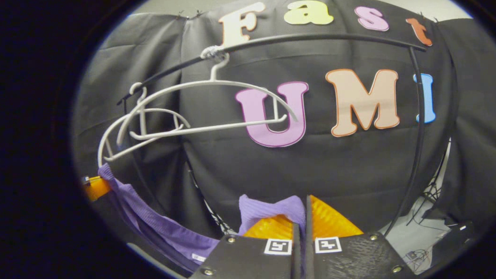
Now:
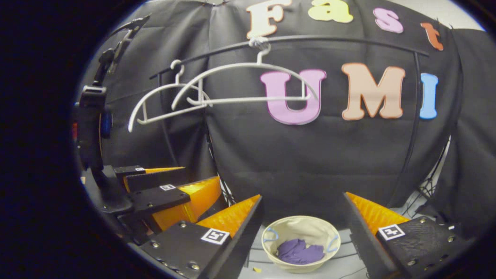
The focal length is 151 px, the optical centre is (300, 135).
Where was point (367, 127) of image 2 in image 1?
[361, 141]
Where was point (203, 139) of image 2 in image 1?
[184, 168]
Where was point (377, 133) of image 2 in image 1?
[374, 146]
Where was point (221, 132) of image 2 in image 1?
[201, 160]
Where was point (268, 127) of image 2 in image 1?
[251, 152]
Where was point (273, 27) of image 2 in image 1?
[246, 36]
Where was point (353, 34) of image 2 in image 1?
[334, 36]
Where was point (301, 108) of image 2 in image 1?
[283, 129]
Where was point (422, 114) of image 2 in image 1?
[424, 119]
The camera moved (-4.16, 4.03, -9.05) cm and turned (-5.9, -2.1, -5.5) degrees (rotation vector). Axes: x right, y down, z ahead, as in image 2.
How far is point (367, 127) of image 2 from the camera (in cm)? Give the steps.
In image 1: (361, 141)
Lens distortion: small
Without the rotation = (361, 141) rotated by (5.9, 2.1, 5.5) degrees = (367, 132)
Shift in y = 132 - 127 = 5 px, too small to triangulate
Estimated depth ≈ 71.6 cm
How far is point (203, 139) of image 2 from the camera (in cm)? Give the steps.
In image 1: (184, 168)
Lens distortion: too large to triangulate
Estimated depth ≈ 67.3 cm
